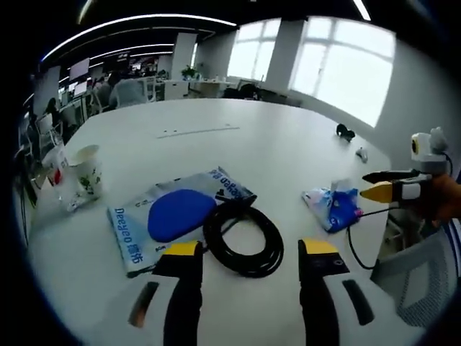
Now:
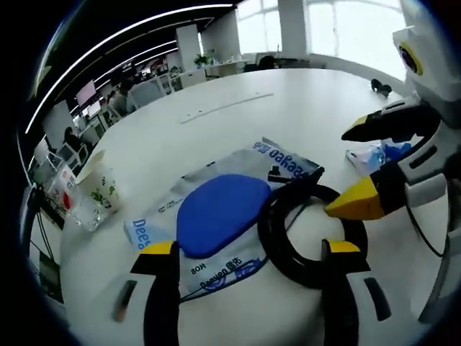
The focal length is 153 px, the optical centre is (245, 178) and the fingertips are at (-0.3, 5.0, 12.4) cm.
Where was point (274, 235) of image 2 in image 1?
[213, 233]
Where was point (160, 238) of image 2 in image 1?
[135, 224]
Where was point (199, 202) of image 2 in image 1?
[166, 204]
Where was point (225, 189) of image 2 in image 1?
[184, 199]
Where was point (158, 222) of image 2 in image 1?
[134, 213]
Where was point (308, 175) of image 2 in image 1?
[242, 199]
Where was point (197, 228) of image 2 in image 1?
[162, 221]
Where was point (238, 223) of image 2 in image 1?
[190, 223]
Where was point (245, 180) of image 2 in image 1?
[199, 195]
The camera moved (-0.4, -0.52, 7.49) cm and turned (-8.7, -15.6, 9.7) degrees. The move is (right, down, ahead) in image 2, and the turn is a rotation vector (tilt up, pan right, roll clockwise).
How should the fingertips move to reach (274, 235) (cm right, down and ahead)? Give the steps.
Match in image 1: (213, 233)
Lens distortion: small
With the camera's turn undone = (213, 233) rotated by (8.7, 15.6, -9.7) degrees = (263, 208)
Shift in y = 208 - 235 = -27 px
Pixels from centre = 208 - 178 = 30 px
Depth = (focal length * move down - pixels from centre * move ahead) / shift = (153 * (-0.52) - 30 * 7.49) / (-27) = (-79.56 - 224.7) / (-27) = -304.26 / (-27) = 11.3 cm
Right of the camera ~ 2.3 cm
Down from the camera ~ 4.5 cm
Offset = (right, down, depth) - fingertips = (2.3, 4.5, 11.3) - (-0.3, 5.0, 12.4) = (2.6, -0.5, -1.1) cm
If I closed now, would that point be between the fingertips? maybe
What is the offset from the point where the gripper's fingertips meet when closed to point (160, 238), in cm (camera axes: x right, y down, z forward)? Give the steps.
Match in image 1: (135, 224)
Lens distortion: too large to triangulate
Estimated depth ~ 13.4 cm
Right of the camera ~ -9.0 cm
Down from the camera ~ 6.3 cm
Offset = (right, down, depth) - fingertips = (-9.0, 6.3, 13.4) - (-0.3, 5.0, 12.4) = (-8.7, 1.3, 1.0) cm
If I closed now, would that point be between the fingertips? no
